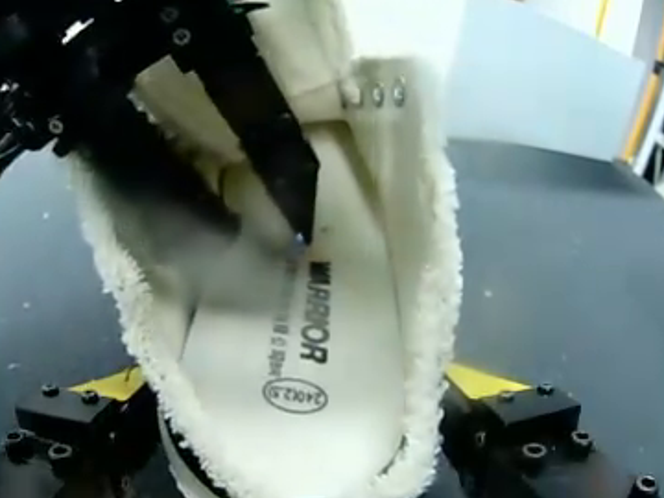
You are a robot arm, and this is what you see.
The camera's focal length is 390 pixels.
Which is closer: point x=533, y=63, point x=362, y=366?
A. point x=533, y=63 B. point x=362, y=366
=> B
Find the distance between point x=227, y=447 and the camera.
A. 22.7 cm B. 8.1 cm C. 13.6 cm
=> B
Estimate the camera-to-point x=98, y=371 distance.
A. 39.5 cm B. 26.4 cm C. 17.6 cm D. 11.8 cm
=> D
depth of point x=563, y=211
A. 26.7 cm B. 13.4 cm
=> A
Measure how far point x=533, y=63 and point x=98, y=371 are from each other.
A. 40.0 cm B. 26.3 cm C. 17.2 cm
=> A
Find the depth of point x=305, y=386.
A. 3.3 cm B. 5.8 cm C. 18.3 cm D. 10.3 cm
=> D
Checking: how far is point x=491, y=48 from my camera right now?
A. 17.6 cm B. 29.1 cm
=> B
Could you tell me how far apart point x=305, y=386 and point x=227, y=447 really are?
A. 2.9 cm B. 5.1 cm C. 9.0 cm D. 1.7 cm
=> A
